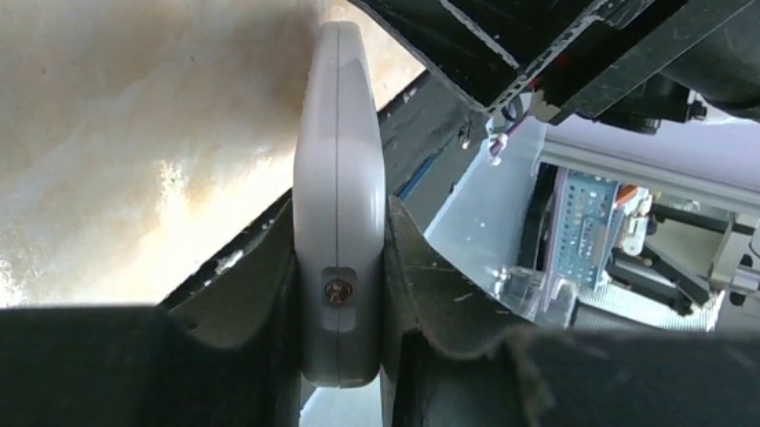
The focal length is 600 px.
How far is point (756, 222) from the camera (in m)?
0.894
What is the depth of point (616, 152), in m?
0.836
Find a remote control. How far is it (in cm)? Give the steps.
Location: (339, 119)
Endpoints: (292, 204), (386, 204)
Apparent size = 386 − 292 = 94 px
Physical size ≈ 1.7 cm
Depth = focal length × physical size / apparent size = 600 × 1.7 / 94 = 10.9 cm
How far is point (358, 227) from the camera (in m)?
0.104
